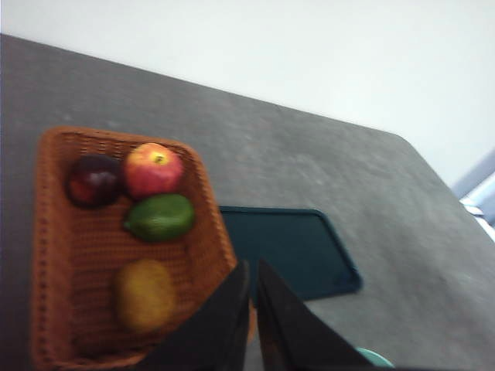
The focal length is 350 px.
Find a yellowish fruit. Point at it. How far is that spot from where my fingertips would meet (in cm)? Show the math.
Where the fingertips would meet: pixel (256, 270), depth ≈ 12.3 cm
Yellowish fruit: pixel (145, 295), depth ≈ 32.7 cm
Ahead = object depth - fingertip depth = 32.7 - 12.3 = 20.4 cm
Right of the fingertips ≈ -10.2 cm
Down from the fingertips ≈ 7.2 cm
Straight-line distance = √(ahead² + right² + down²) = √(20.4² + (-10.2)² + 7.2²) = 23.9 cm
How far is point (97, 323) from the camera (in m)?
0.335
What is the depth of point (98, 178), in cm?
38.9
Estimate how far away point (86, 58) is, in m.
0.649
